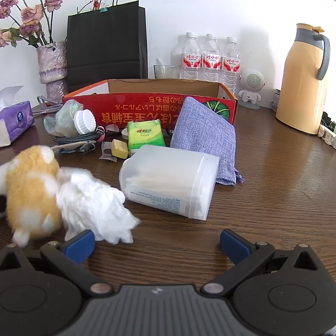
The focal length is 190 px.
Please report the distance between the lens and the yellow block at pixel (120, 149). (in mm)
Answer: 257mm
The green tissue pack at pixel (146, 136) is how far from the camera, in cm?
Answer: 26.7cm
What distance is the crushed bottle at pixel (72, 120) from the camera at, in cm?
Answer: 25.6cm
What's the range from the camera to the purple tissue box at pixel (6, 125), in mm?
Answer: 294mm
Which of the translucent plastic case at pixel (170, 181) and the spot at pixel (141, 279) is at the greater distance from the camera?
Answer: the translucent plastic case at pixel (170, 181)
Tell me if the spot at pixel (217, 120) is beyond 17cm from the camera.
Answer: yes
